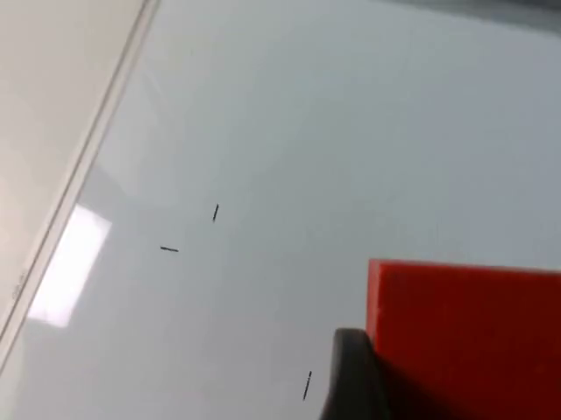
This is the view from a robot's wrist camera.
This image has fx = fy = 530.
- What's the depth to pixel [214, 368]? Report lengths in cm. Number only.
= 34.7
- How far into the scene is pixel [536, 27], counting from the camera? Report lengths in cm. Number only.
= 38.1
- Estimate how far from the lens pixel [482, 49] is. Report lengths in cm. Number only.
= 38.2
